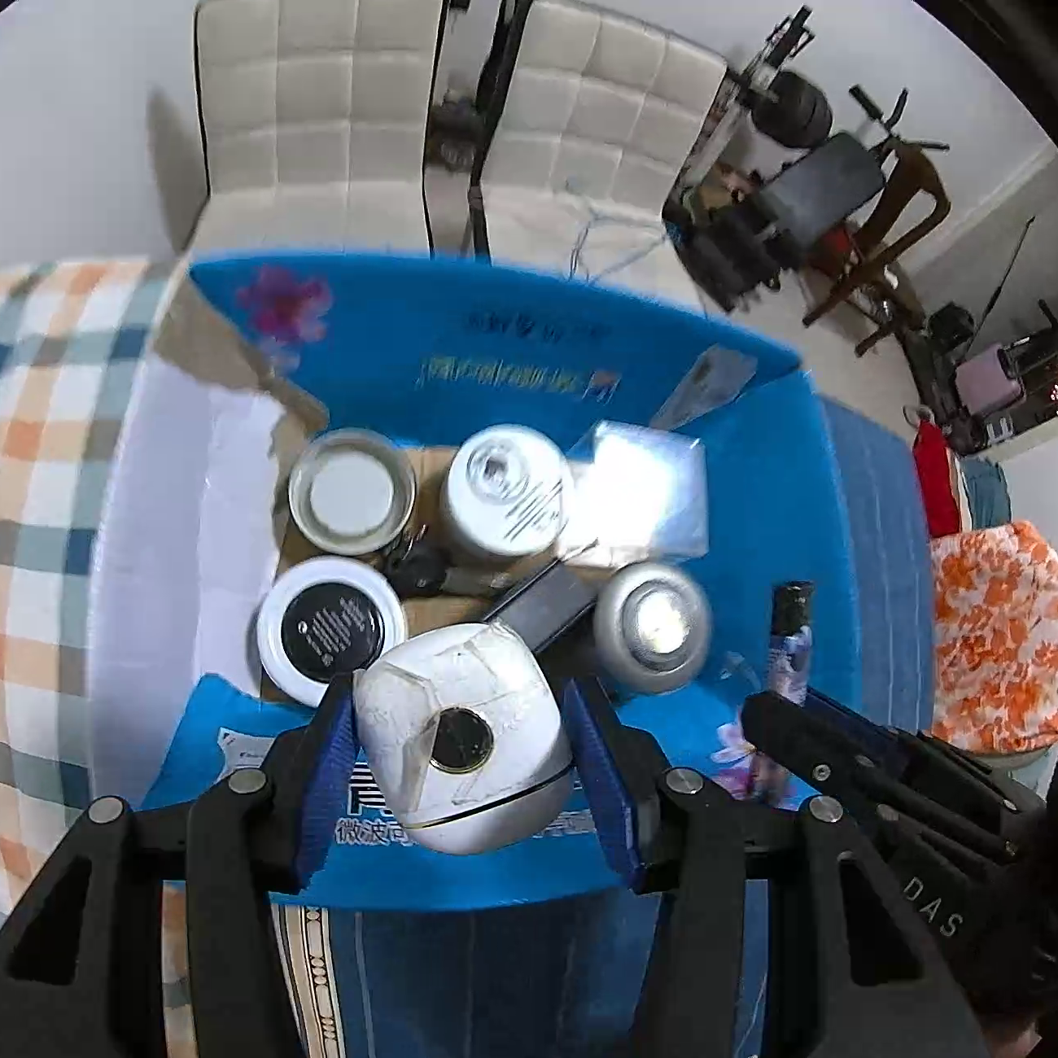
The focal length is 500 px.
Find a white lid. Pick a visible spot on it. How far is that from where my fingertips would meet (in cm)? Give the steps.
Where the fingertips would meet: pixel (461, 683), depth: about 13.1 cm
White lid: pixel (351, 493), depth: about 24.7 cm
Forward = object depth - fingertip depth = 24.7 - 13.1 = 11.6 cm
Right of the fingertips: about -5.6 cm
Down from the fingertips: about -6.5 cm
Straight-line distance = sqrt(forward^2 + right^2 + down^2) = sqrt(11.6^2 + (-5.6)^2 + (-6.5)^2) = 14.4 cm
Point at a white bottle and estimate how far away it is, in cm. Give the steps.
Pixel: (505, 489)
Edge pixels: (497, 562), (510, 425)
Span in the image = sqrt((510 - 497)^2 + (562 - 425)^2) = 138 px
Actual span: about 7.3 cm
Distance from the camera = focal length * actual span / span in the image = 500 * 7.3 / 138 = 26.4 cm
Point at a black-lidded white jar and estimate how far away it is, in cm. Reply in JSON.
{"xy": [330, 627], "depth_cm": 22.8}
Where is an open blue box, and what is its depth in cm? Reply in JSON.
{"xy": [540, 359], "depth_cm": 23.7}
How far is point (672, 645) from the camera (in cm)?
22.8
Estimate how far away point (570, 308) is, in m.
0.210
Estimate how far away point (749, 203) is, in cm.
109.3
